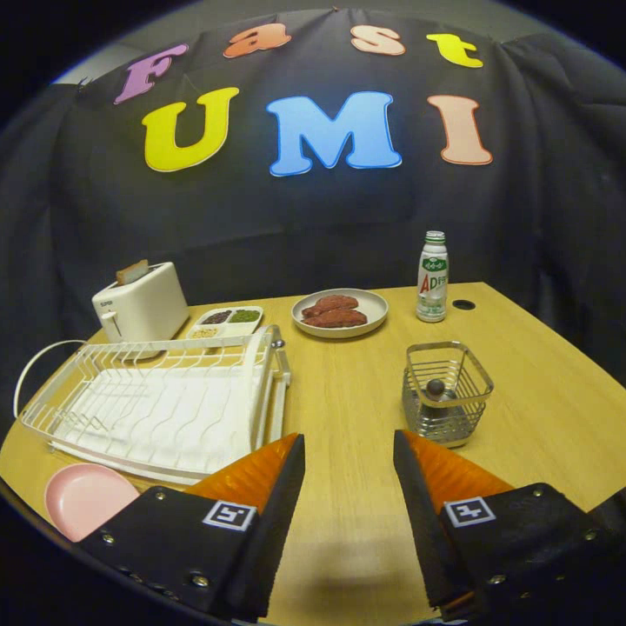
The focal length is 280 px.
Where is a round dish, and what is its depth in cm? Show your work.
Pixel: (371, 303)
Edges: (292, 317), (387, 309)
Size in the image = sqrt((387 - 292)^2 + (317 - 309)^2) = 95 px
Physical size: about 20.9 cm
Distance from the camera = focal length * physical size / size in the image = 280 * 20.9 / 95 = 61.6 cm
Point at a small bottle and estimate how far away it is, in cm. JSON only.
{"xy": [433, 257], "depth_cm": 51.3}
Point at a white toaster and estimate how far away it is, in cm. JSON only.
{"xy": [139, 307], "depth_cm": 43.3}
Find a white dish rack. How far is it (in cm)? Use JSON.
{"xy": [158, 416], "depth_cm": 31.0}
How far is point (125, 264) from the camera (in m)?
0.677
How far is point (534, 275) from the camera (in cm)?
84.1
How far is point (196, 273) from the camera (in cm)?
73.5
